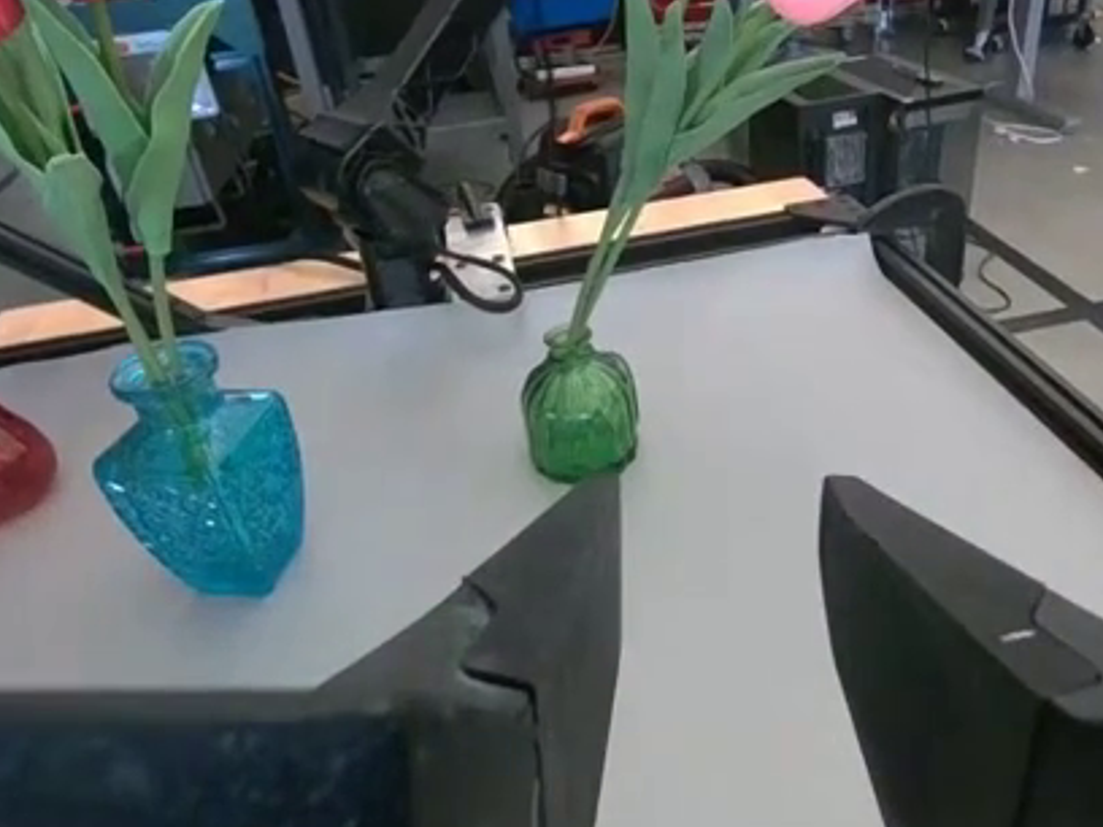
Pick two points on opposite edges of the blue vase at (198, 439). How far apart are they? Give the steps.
Physical size ≈ 12.4 cm
Edge pixels: (198, 341), (198, 590)
Size in the image = 590 − 341 = 249 px
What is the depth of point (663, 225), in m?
0.751
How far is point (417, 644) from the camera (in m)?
0.064
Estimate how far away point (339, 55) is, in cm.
270.8
